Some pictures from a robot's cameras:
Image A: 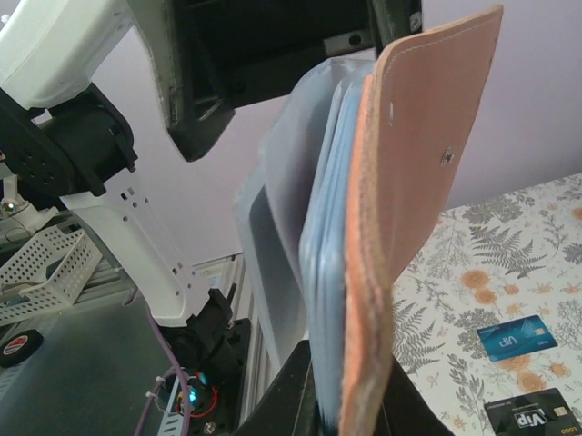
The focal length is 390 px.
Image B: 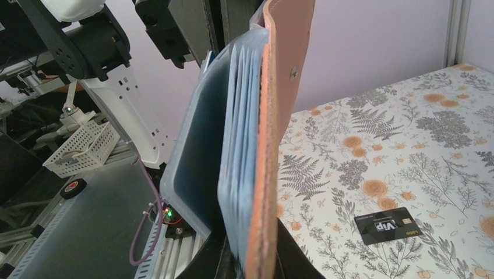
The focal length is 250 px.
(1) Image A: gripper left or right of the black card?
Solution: left
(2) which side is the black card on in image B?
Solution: right
